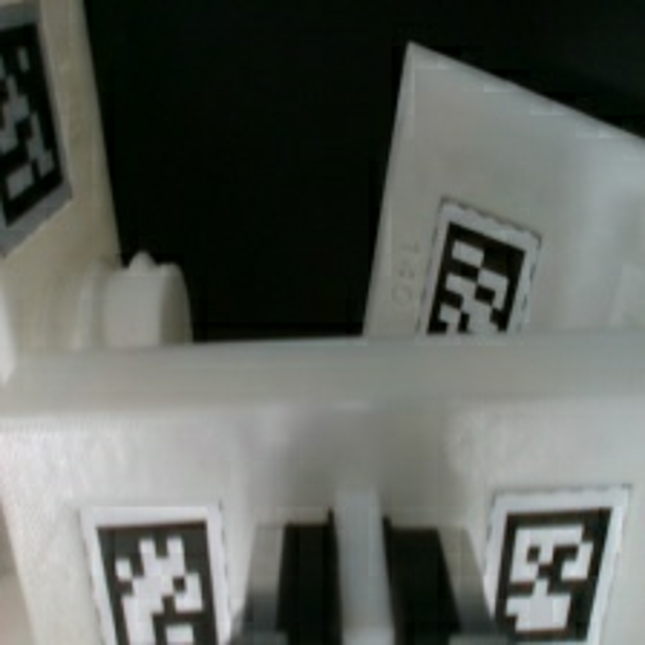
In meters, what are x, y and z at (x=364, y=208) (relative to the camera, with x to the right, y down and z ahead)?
(0.010, -0.017, 0.126)

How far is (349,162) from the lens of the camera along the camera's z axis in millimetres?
123

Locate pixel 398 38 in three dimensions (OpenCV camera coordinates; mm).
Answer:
(18, -40, 116)

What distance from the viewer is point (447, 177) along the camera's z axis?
0.365ft

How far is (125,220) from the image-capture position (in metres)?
0.13

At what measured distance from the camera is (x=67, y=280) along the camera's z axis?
0.10 metres

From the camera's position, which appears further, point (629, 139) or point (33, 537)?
point (629, 139)

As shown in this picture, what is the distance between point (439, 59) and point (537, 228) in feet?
0.11

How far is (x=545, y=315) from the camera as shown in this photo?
11.8 centimetres

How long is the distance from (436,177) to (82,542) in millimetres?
86

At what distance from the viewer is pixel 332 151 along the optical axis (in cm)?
12.3

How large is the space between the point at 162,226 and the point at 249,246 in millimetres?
25

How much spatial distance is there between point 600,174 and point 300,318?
80 mm

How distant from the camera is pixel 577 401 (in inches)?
2.87

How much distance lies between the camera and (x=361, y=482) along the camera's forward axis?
75 millimetres

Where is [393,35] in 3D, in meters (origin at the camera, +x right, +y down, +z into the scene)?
(0.017, -0.040, 0.116)

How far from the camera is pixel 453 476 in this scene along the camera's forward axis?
0.07m

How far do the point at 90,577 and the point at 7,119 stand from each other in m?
0.05

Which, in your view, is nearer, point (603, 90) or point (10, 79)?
point (10, 79)

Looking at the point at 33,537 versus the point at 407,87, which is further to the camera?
the point at 407,87

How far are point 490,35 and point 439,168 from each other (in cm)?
2.4
